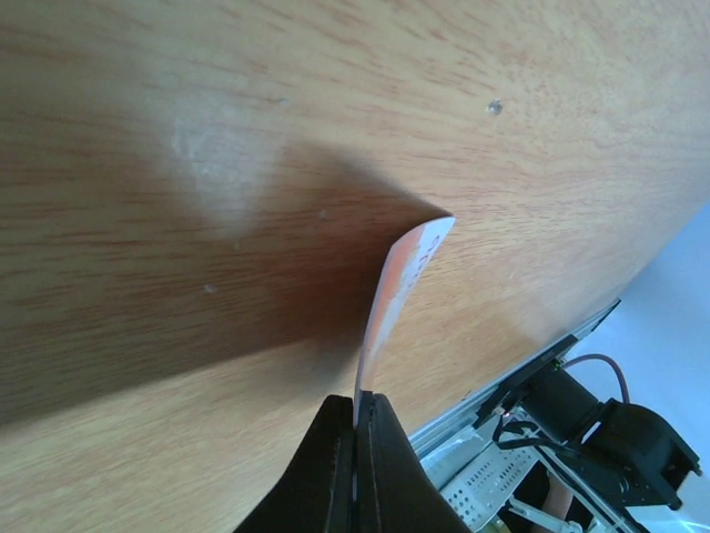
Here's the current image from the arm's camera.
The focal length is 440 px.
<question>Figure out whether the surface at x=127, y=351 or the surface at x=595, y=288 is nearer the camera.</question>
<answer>the surface at x=127, y=351</answer>
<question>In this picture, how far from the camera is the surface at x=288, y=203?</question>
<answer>7.1 centimeters</answer>
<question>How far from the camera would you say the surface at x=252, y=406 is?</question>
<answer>11.1 centimeters</answer>
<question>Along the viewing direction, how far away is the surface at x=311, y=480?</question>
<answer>6.0 centimeters</answer>
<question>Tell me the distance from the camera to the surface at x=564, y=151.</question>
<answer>13.2 centimeters</answer>
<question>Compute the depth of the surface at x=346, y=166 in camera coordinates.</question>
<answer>7.4 centimeters</answer>
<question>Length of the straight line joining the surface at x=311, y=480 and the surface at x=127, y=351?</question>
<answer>3.6 centimeters</answer>
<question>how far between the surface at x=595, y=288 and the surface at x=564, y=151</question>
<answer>32.9 centimeters</answer>
